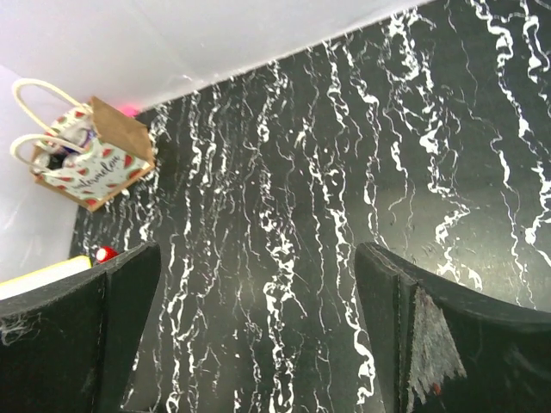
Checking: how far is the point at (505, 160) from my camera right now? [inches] 19.0
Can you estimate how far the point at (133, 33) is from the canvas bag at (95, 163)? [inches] 11.4
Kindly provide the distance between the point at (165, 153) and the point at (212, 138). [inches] 5.3
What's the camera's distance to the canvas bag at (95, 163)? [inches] 28.7
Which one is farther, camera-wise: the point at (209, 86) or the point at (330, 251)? point at (209, 86)
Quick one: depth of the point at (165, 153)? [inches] 31.9
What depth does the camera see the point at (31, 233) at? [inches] 31.6
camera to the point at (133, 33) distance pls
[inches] 27.8
